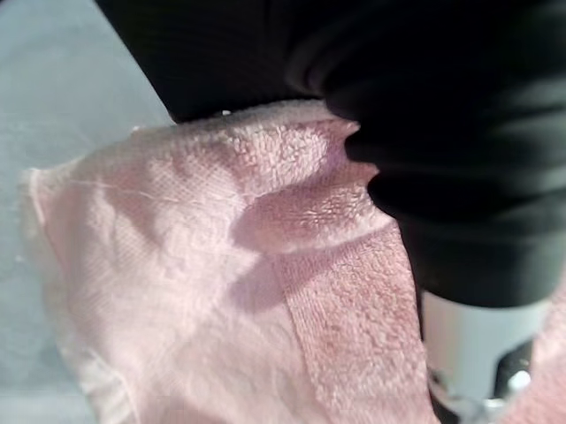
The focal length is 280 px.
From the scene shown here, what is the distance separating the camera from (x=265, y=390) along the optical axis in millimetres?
143

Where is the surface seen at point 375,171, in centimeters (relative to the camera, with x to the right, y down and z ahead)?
(3.0, -1.9, 9.6)

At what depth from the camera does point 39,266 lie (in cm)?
14.1

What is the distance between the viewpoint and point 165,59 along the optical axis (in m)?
0.07

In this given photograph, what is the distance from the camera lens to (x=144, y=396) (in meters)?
0.14

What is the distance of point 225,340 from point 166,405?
46 millimetres

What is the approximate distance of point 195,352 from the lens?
147 mm

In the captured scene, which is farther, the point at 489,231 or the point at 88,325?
the point at 88,325

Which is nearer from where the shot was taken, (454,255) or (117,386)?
(454,255)

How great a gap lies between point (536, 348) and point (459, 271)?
10.6 centimetres

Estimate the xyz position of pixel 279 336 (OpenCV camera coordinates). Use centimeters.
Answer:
(-0.5, 5.6, 14.1)

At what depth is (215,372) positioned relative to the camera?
14.7cm

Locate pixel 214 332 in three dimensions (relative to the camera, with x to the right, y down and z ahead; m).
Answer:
(-0.039, 0.055, 0.145)

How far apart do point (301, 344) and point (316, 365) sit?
1.2 centimetres

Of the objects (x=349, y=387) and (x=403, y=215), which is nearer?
(x=403, y=215)

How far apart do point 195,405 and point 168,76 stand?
0.503ft

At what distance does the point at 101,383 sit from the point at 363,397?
0.13 m

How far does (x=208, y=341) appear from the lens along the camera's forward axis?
147 mm

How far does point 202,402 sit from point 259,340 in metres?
0.04

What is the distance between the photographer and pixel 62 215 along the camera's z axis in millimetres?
131

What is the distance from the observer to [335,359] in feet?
0.42
